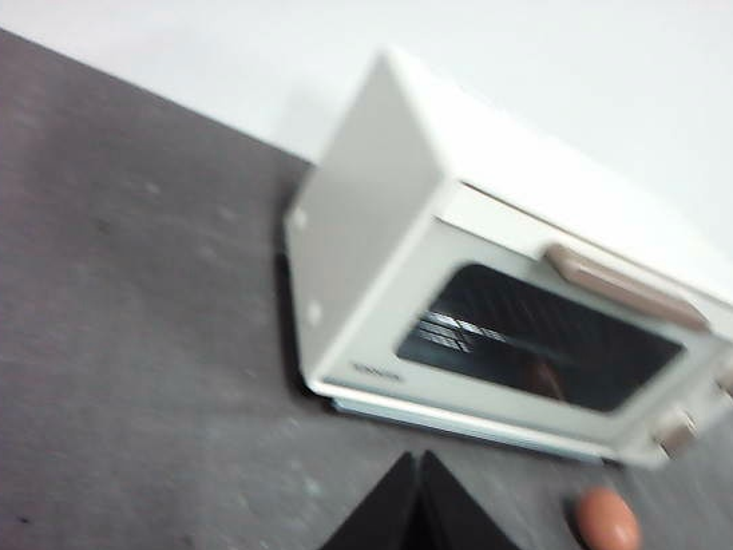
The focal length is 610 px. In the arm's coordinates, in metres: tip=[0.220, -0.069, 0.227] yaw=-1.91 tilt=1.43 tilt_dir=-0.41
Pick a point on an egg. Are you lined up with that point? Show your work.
Egg: at (606, 522)
Where the gripper would land if lowered vertically: below the picture
Offset right in the picture ≈ 0.262 m
Offset up in the picture ≈ 0.245 m
Picture right, in the arm's axes = (cos(yaw), sin(yaw)) = (cos(-1.91), sin(-1.91)) = (-0.333, -0.943)
Picture up, in the arm's axes = (-sin(yaw), cos(yaw)) = (0.943, -0.333)
Move = offset right × picture right + offset up × picture up = 0.262 × (-0.333, -0.943) + 0.245 × (0.943, -0.333) = (0.144, -0.329) m
New position = tip + move = (0.220, -0.069) + (0.144, -0.329) = (0.364, -0.398) m
Length of the move = √(0.144² + (-0.329)²) = 0.359 m
Lined up (within 0.02 m)? 0.359 ≥ 0.02, so no
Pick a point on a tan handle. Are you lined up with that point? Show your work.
Tan handle: at (577, 268)
Where the gripper would land if lowered vertically: below the picture
Offset right in the picture ≈ 0.104 m
Offset up in the picture ≈ 0.222 m
Picture right, in the arm's axes = (cos(yaw), sin(yaw)) = (cos(-1.91), sin(-1.91)) = (-0.333, -0.943)
Picture up, in the arm's axes = (-sin(yaw), cos(yaw)) = (0.943, -0.333)
Move = offset right × picture right + offset up × picture up = 0.104 × (-0.333, -0.943) + 0.222 × (0.943, -0.333) = (0.175, -0.172) m
New position = tip + move = (0.220, -0.069) + (0.175, -0.172) = (0.395, -0.241) m
Length of the move = √(0.175² + (-0.172)²) = 0.245 m
Lined up (within 0.02 m)? 0.245 ≥ 0.02, so no
